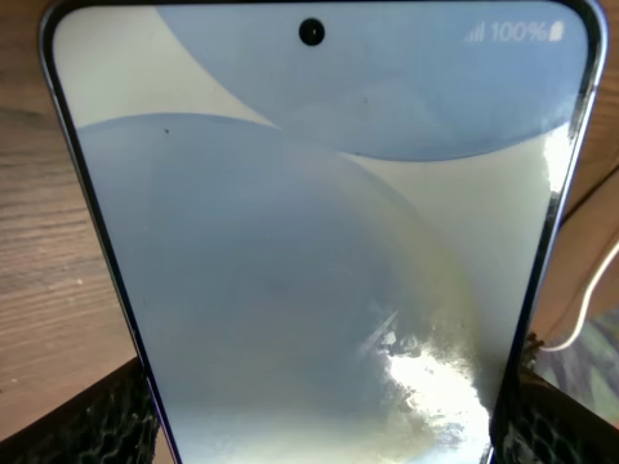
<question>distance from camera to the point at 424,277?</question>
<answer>approx. 2.9 inches</answer>
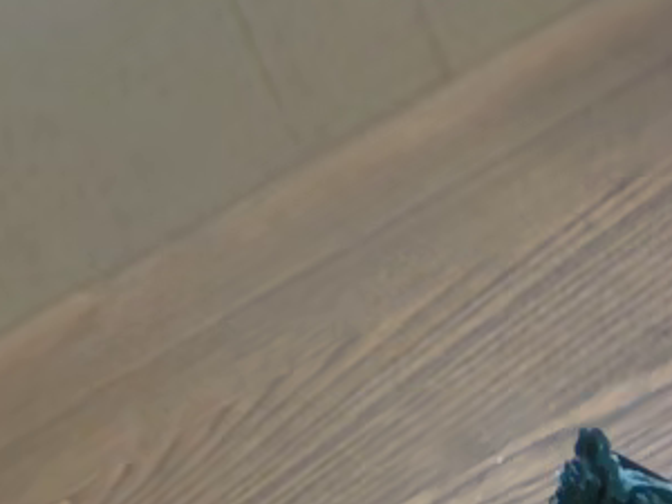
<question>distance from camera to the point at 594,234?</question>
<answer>approx. 16.3 inches</answer>
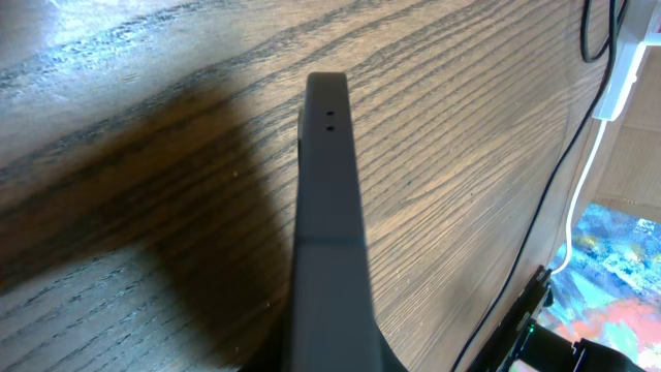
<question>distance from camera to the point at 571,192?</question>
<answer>approx. 22.3 inches</answer>
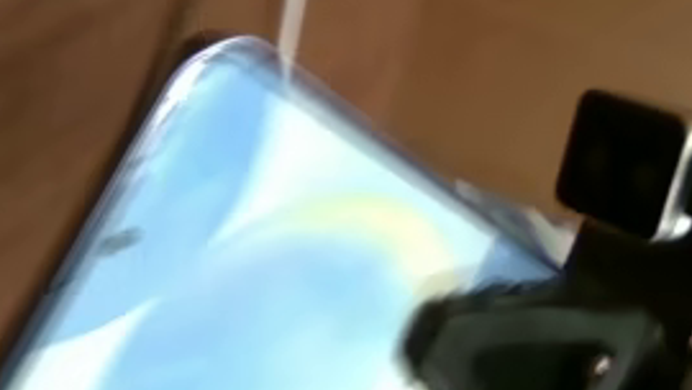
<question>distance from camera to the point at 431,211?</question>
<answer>approx. 6.9 inches</answer>
